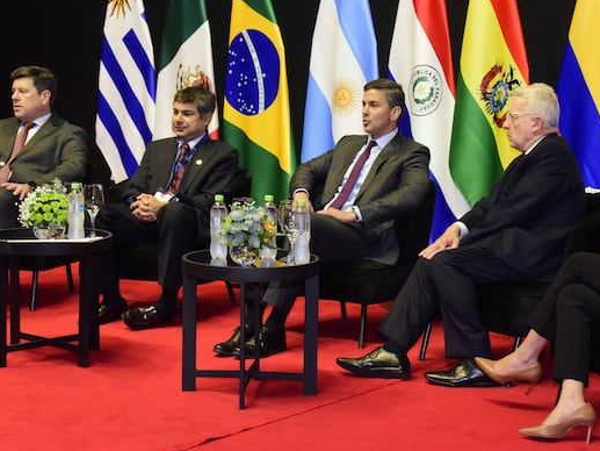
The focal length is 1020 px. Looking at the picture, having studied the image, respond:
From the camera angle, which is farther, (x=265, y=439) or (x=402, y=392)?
(x=402, y=392)

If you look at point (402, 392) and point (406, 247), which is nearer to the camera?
point (402, 392)

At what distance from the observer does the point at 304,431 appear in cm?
335

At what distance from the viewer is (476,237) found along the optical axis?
13.6 feet

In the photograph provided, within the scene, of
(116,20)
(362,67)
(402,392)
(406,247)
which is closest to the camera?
(402,392)

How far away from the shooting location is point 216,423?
11.3 ft

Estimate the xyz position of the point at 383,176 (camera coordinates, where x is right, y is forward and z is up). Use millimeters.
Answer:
(389, 4718, 230)

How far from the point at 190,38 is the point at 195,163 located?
1224 mm

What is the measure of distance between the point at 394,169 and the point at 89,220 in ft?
4.85

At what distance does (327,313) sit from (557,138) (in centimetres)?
183

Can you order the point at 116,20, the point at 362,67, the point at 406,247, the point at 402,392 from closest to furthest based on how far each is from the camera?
1. the point at 402,392
2. the point at 406,247
3. the point at 362,67
4. the point at 116,20

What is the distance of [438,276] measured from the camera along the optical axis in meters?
4.01

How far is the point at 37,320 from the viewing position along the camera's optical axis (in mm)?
5214

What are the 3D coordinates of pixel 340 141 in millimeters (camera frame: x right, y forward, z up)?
(205, 5125, 425)

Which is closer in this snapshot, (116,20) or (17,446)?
(17,446)

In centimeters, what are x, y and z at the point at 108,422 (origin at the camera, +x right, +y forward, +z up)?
(-64, 345, -66)

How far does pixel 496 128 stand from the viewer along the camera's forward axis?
16.6 feet

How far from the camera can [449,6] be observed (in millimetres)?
5783

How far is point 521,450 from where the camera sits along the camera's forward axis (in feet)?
10.3

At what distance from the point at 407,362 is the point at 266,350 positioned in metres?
0.67

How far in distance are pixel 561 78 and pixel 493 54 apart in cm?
38

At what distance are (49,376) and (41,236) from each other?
617mm

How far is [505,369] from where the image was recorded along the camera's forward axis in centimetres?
371
